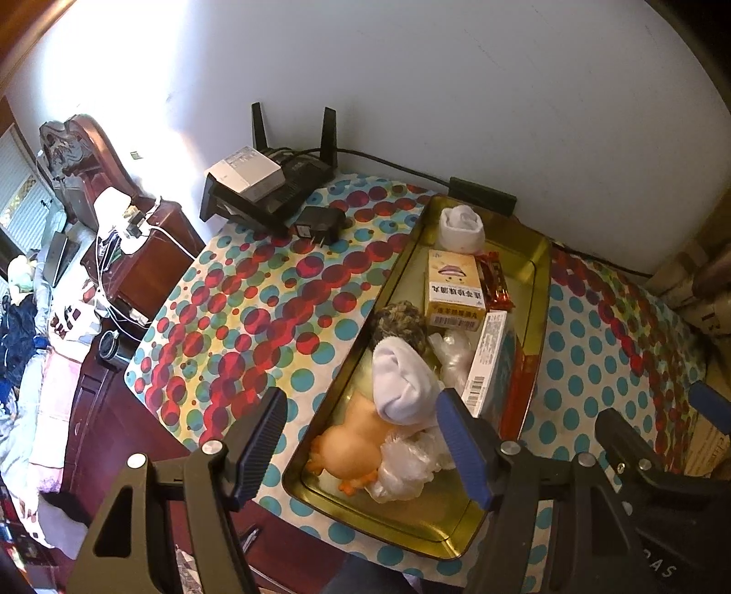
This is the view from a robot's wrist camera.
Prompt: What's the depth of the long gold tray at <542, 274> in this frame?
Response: 10.2 inches.

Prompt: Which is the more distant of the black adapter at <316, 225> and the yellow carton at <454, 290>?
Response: The black adapter.

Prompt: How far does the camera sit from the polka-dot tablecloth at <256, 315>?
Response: 11.9 inches.

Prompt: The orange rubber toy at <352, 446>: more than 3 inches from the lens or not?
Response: Yes.

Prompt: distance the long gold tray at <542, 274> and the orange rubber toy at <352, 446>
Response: 10.2 inches.

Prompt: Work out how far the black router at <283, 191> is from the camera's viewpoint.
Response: 13.5 inches.

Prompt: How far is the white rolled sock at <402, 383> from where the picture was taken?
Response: 6.8 inches.

